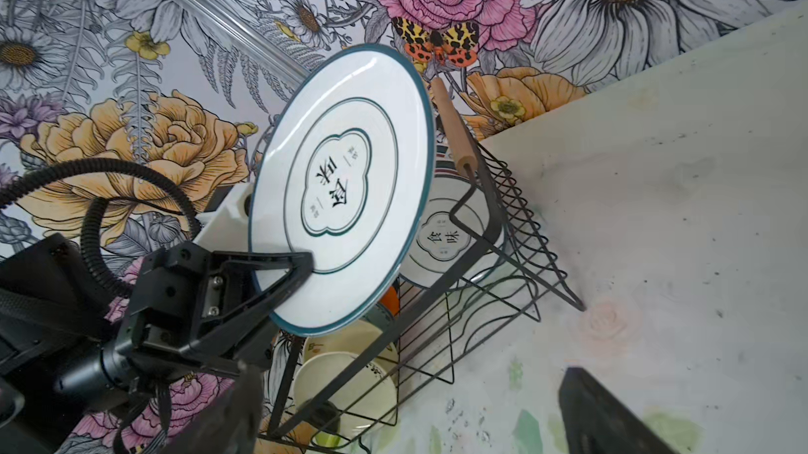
How long is a straight line from the fingertips to the dish rack at (449, 317)? Round it.
17 in
Forward gap along the approach axis between gripper tips and the plate at (344, 181)? Round it.
6 in
which way to nudge the arm for the plate at (344, 181), left or right
left
